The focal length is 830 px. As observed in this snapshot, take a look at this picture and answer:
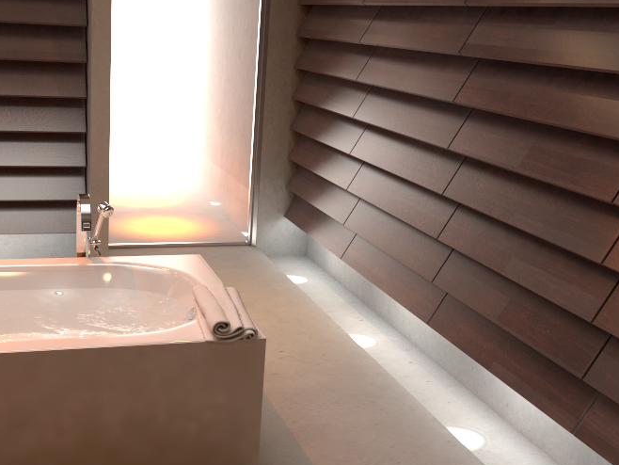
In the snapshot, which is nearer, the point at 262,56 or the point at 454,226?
the point at 454,226

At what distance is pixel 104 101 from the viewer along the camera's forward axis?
4327 mm

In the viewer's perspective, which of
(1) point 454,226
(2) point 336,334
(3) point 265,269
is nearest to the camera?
(1) point 454,226

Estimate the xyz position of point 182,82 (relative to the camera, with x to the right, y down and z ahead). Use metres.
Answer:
(-0.77, -0.90, 4.98)

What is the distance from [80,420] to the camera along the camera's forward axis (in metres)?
2.36

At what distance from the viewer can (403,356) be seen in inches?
156

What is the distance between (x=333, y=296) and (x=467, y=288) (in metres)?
1.47

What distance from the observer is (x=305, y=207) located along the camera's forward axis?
17.0 feet

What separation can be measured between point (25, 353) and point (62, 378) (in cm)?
13

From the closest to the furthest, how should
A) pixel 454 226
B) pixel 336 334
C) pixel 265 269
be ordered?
pixel 454 226, pixel 336 334, pixel 265 269

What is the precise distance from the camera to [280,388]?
131 inches

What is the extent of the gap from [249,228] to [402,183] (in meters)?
1.62

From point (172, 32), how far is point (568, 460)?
322 cm

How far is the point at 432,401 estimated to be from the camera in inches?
138

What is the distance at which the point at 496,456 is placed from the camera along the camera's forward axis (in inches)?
122

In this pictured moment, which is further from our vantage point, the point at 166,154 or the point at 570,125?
the point at 166,154

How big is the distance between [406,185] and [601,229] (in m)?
1.37

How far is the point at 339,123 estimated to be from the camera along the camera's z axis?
4.65 metres

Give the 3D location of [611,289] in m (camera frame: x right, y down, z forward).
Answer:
(0.93, 0.17, 2.63)

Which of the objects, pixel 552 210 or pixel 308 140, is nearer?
pixel 552 210

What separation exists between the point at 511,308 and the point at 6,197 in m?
2.78

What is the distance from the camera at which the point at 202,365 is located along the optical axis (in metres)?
2.45

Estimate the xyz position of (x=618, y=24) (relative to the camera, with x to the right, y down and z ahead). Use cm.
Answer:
(94, -63, 261)
